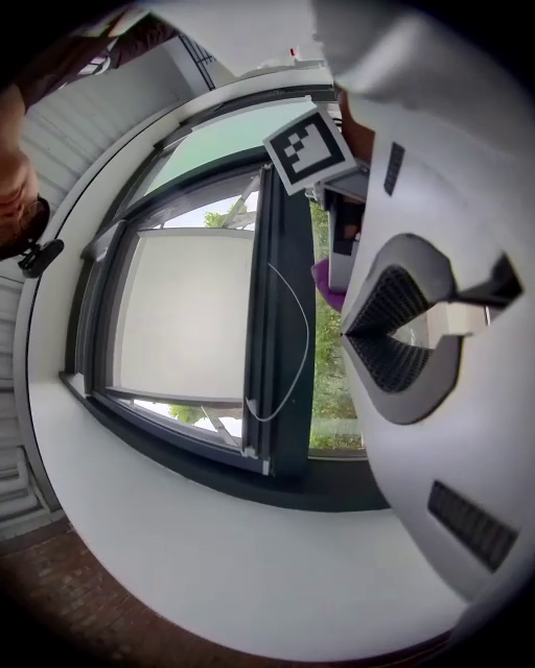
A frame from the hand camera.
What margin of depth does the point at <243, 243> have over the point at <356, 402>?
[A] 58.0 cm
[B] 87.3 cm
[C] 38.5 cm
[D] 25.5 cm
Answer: [A]
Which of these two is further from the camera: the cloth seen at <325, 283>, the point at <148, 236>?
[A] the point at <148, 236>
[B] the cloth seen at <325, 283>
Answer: [A]
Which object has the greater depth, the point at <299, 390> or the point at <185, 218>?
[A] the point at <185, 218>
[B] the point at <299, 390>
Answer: [A]
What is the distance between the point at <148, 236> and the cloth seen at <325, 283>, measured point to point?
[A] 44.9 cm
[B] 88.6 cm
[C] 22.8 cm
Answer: [B]
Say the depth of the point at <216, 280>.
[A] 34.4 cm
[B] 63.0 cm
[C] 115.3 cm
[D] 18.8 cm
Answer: [B]
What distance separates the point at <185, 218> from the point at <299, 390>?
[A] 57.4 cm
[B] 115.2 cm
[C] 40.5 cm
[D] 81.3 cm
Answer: [D]
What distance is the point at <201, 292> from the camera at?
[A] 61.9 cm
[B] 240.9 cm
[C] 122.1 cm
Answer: [A]
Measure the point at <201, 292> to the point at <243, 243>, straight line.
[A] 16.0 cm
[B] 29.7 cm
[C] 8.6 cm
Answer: [B]
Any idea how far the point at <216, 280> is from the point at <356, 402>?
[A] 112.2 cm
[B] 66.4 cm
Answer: [B]
